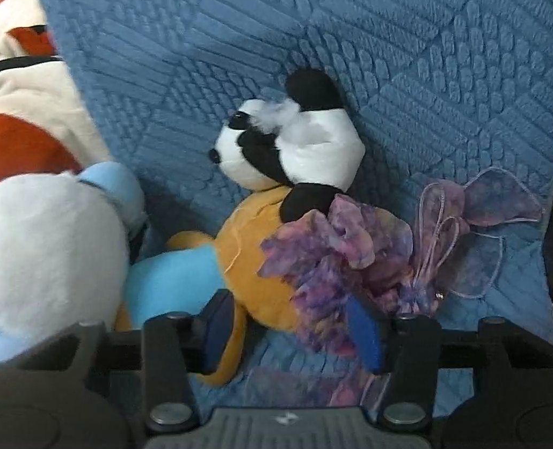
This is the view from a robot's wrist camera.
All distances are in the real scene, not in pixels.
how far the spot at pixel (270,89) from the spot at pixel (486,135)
136 mm.

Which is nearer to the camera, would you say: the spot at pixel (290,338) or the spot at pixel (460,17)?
The spot at pixel (460,17).

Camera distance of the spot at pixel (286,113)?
213 mm.

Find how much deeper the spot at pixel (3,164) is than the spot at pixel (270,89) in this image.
41 mm.

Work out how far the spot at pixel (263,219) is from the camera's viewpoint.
226 mm.

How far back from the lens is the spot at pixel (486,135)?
210 mm.

